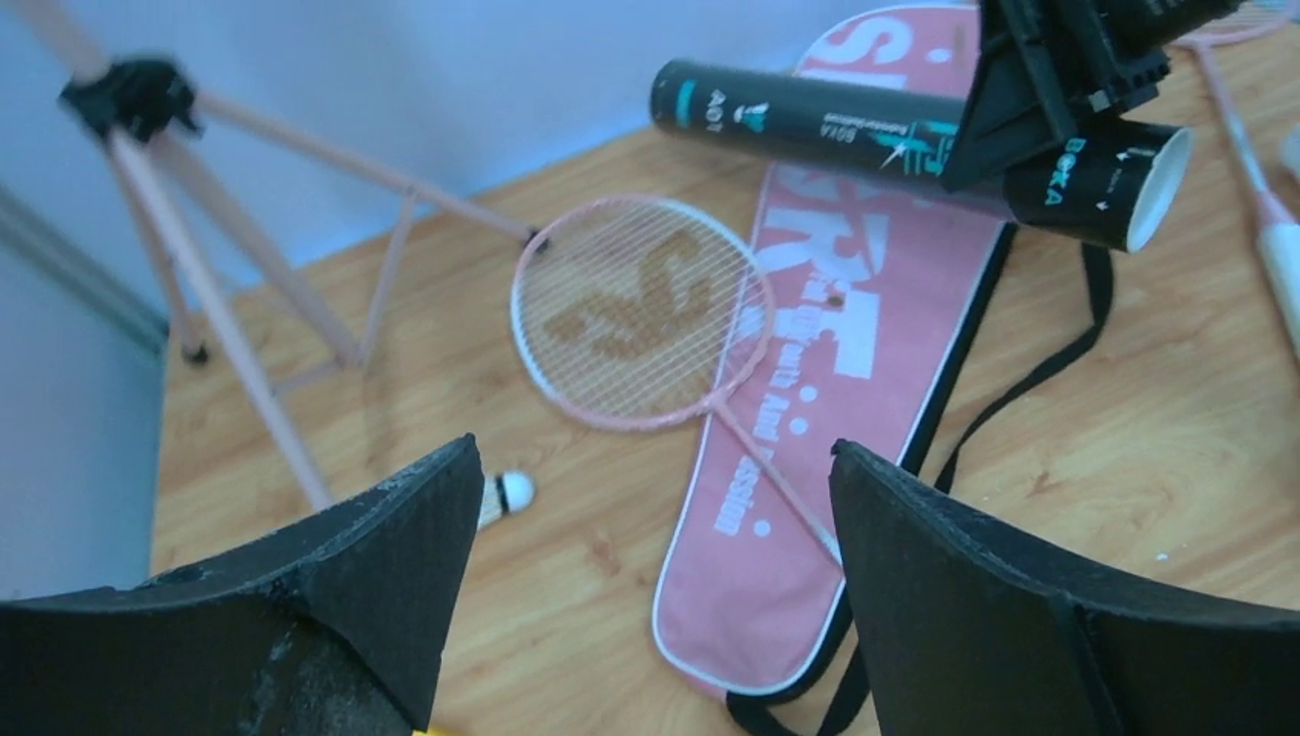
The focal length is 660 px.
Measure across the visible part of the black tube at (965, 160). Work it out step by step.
Actual size: about 37.7 cm
Endpoints: (651, 112), (1175, 193)
Size in pixels = sqrt((1175 - 651)^2 + (193 - 112)^2) = 530 px
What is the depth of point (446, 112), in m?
0.627
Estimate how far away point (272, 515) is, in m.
0.499
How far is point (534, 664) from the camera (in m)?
0.405
